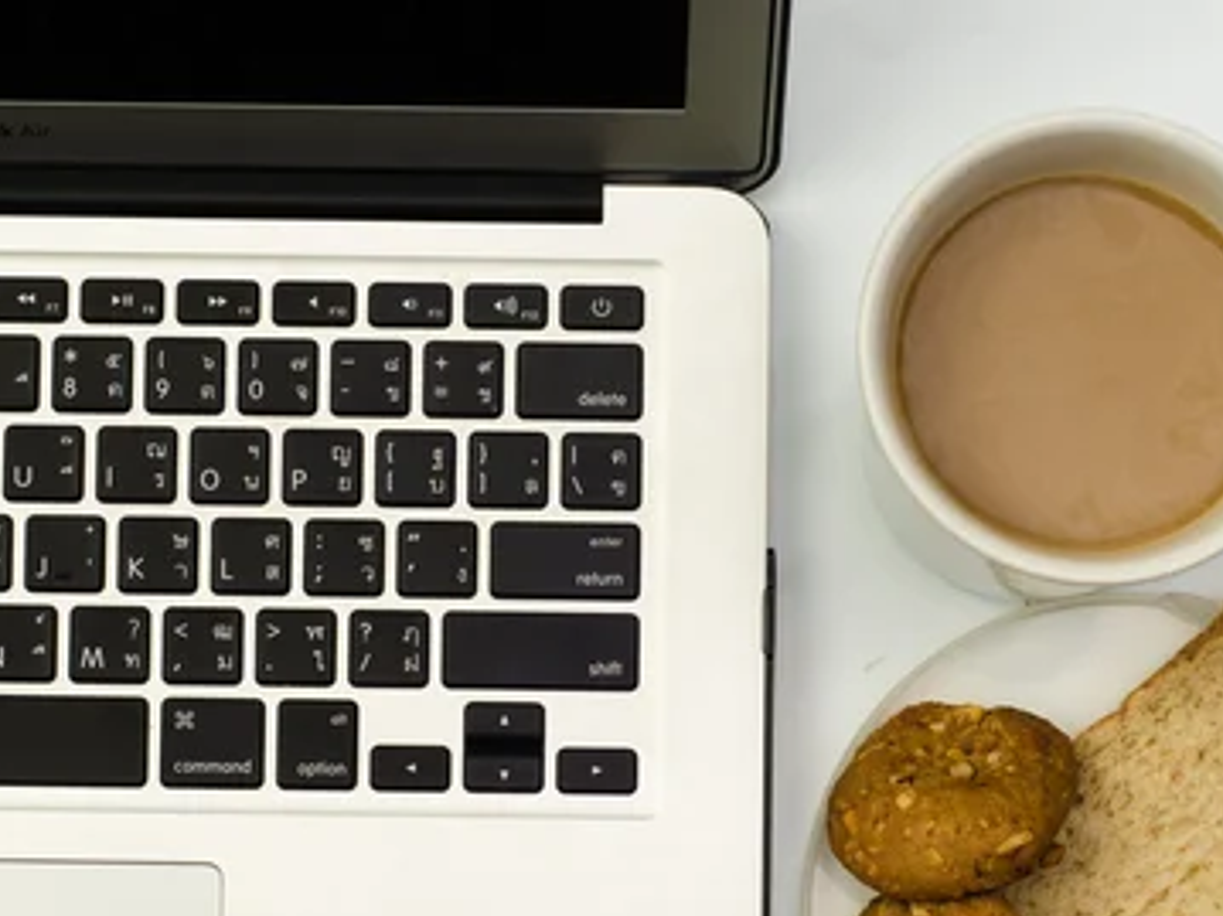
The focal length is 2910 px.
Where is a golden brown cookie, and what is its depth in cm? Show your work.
Position in the image: (952, 801)
Edges: (829, 842), (1074, 761)
Apparent size = sqrt((1074 - 829)**2 + (842 - 761)**2) = 258 px
Physical size ~ 5.2 cm
Depth = focal length * physical size / apparent size = 2910 * 5.2 / 258 = 58.7 cm
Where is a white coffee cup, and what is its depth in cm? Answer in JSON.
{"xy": [1163, 175], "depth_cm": 56.2}
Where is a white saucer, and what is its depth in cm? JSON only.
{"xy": [1064, 692], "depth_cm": 61.1}
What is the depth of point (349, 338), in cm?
59.0
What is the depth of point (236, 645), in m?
0.585
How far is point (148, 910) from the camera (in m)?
0.590
